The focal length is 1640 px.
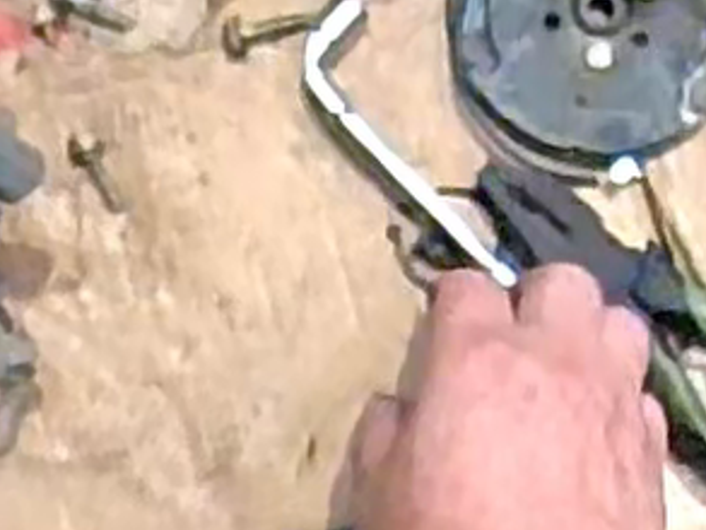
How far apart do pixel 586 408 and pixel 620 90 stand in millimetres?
138

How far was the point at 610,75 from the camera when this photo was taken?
557 mm

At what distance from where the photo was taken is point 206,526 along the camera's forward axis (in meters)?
0.568

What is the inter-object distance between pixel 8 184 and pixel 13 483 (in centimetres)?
13.3

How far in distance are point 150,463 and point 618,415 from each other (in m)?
0.173

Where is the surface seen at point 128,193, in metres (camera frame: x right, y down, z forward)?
(-0.077, -0.025, 0.580)

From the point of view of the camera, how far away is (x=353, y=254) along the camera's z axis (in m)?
0.570

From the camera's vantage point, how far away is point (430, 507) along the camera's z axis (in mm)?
446

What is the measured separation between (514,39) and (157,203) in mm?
136

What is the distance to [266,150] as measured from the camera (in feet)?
1.888

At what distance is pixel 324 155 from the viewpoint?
574 mm

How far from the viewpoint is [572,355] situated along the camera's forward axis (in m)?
0.479

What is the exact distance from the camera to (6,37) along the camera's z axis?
0.593 metres

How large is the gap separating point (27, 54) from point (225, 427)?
14.8 centimetres

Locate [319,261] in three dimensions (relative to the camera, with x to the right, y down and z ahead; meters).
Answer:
(-0.011, -0.001, 0.572)

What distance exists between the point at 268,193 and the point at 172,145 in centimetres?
3.8

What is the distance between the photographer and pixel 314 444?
567 millimetres

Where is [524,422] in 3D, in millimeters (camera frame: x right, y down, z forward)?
(47, 44, 453)
